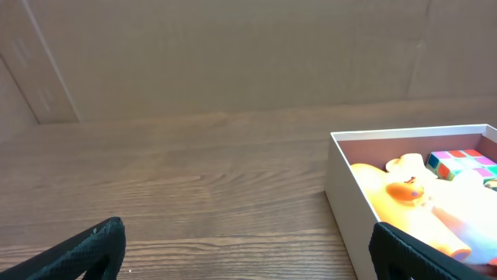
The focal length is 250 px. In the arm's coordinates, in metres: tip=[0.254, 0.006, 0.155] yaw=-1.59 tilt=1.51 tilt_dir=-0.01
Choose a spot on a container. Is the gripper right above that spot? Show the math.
Container: at (341, 187)
Going straight down, the gripper lands: below the image
Offset right in the image ≈ 0.097 m
Offset up in the image ≈ 0.154 m
Image right, in the arm's axes = (cos(yaw), sin(yaw)) = (cos(-1.59), sin(-1.59)) = (-0.019, -1.000)
Image up, in the arm's axes = (-sin(yaw), cos(yaw)) = (1.000, -0.019)
Move = offset right × image right + offset up × image up = 0.097 × (-0.019, -1.000) + 0.154 × (1.000, -0.019) = (0.152, -0.100) m
New position = tip + move = (0.254, 0.006) + (0.152, -0.100) = (0.406, -0.094) m
Length of the move = √(0.152² + (-0.100)²) = 0.182 m
Lined up (within 0.02 m)? 0.182 ≥ 0.02, so no
